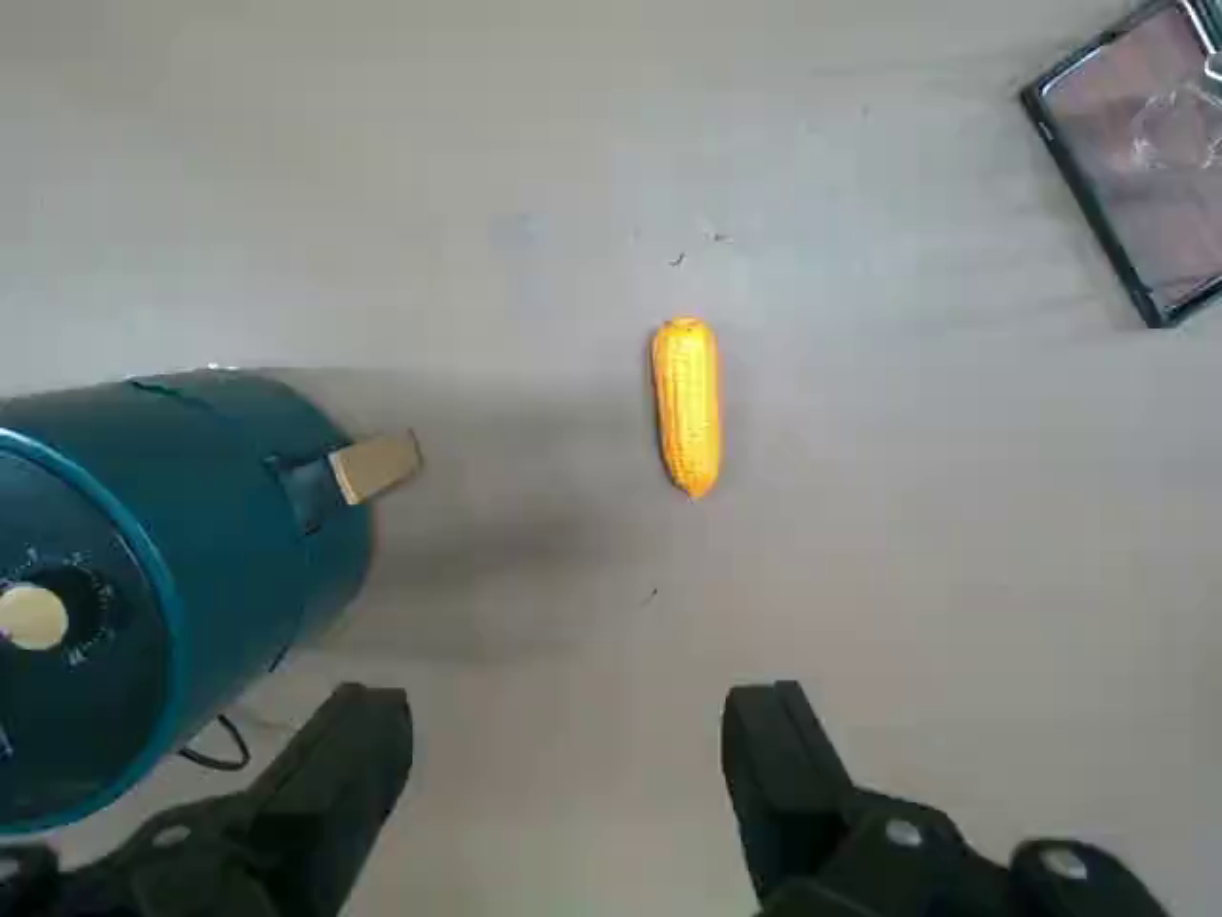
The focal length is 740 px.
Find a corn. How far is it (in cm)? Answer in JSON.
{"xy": [686, 404], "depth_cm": 54.1}
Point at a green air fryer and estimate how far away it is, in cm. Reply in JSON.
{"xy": [136, 574], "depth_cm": 35.5}
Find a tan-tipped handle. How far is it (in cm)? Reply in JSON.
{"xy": [371, 463], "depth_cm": 50.4}
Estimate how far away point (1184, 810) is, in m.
0.642
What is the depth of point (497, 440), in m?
0.589
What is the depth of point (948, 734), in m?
0.631
